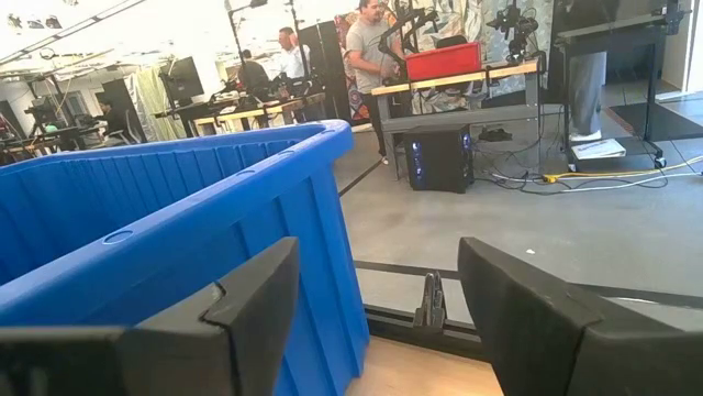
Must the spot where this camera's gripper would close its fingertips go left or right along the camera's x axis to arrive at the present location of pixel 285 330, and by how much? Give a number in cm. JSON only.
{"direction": "left", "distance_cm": 2.7}

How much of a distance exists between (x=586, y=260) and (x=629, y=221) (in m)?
0.481

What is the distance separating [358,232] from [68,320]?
2387 millimetres

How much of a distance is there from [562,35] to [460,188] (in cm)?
132.3

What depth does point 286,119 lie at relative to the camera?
136.42 inches

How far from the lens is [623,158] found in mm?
2523

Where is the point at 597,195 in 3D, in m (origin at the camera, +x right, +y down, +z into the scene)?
(1.592, -0.002, 2.266)

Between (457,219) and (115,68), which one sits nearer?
(457,219)

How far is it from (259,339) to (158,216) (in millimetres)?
70

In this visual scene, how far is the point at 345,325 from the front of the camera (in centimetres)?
25.7

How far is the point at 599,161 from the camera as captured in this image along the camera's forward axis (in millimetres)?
2559

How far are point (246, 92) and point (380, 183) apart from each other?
70.04 inches

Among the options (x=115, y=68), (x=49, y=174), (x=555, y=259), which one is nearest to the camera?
(x=49, y=174)

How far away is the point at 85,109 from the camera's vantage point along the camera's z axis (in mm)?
4651

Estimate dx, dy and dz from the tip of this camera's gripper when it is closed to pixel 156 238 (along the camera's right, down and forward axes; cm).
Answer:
(-7.2, -0.5, 0.3)

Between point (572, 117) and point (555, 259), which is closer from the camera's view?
point (555, 259)

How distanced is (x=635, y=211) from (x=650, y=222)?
0.465 feet

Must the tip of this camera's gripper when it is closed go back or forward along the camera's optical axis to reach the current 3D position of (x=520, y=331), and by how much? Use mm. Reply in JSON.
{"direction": "back", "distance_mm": 35}

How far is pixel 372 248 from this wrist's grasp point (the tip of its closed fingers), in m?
2.149

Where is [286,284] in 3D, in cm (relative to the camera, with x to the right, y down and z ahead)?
(-1.6, 2.2, 8.9)

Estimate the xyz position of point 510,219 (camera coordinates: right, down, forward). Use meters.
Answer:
(1.004, 0.149, 2.218)

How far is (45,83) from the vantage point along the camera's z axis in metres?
4.602

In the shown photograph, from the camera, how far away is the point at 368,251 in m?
2.211

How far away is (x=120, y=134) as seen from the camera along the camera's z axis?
441.3cm

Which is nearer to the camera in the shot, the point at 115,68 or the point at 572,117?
the point at 572,117

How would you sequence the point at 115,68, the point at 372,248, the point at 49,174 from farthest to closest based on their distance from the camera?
1. the point at 115,68
2. the point at 372,248
3. the point at 49,174

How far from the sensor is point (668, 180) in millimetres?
2231
